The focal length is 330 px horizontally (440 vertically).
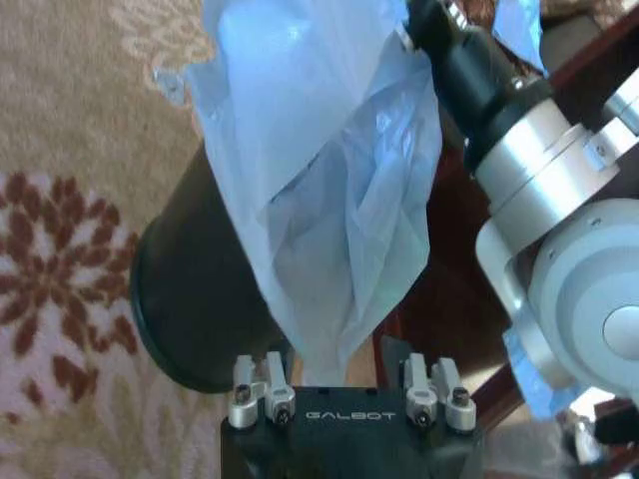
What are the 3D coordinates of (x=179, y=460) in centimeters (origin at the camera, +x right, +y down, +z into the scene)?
(-17.2, 19.4, 38.8)

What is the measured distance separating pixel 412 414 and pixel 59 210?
0.455m

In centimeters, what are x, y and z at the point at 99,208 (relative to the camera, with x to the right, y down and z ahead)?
(-29.6, -3.6, 42.8)

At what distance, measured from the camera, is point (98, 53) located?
50.1cm

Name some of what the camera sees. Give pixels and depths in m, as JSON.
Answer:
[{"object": "trash bin", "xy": [194, 298], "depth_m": 0.355}]

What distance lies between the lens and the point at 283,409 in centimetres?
12.6

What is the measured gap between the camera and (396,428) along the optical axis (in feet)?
0.400

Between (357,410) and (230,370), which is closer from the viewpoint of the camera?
(357,410)

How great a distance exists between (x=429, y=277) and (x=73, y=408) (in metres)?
0.633

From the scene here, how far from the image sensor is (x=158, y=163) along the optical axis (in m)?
0.513

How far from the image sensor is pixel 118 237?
43.4 cm

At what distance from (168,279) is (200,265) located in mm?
61

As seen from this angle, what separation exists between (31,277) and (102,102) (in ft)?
0.733

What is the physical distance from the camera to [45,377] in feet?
1.098

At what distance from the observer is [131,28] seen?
22.15 inches

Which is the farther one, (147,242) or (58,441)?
(147,242)

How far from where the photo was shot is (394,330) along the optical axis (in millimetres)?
712

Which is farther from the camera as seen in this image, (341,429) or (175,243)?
(175,243)
